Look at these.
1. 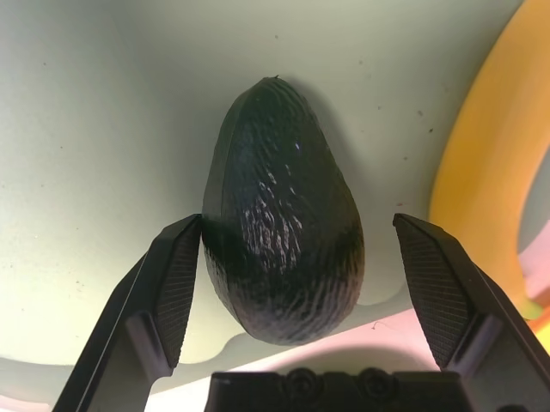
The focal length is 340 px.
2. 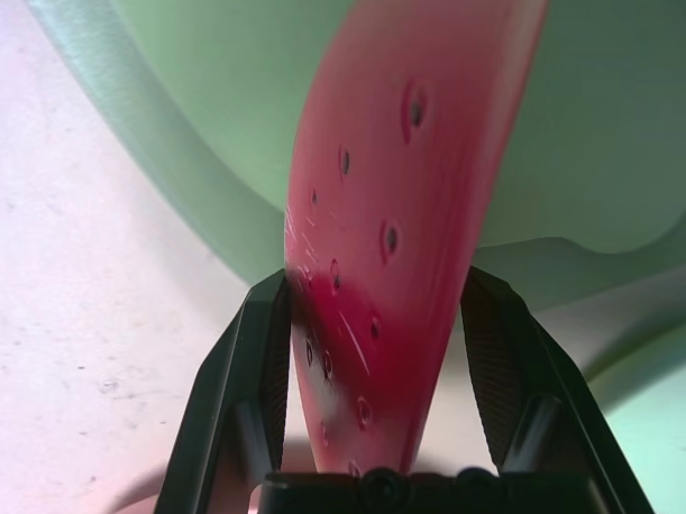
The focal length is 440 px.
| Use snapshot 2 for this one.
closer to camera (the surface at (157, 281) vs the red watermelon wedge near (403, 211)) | The red watermelon wedge near (403, 211). |
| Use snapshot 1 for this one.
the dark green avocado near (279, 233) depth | 11 cm. |
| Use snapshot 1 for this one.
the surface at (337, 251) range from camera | 11 cm. |
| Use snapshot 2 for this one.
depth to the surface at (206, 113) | 12 cm. |
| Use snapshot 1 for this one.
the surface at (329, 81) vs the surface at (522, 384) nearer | The surface at (522, 384). |
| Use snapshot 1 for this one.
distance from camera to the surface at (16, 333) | 17 cm. |
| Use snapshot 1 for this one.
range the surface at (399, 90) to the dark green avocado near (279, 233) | 9 cm. |
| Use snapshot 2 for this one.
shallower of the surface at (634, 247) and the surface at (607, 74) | The surface at (607, 74). |
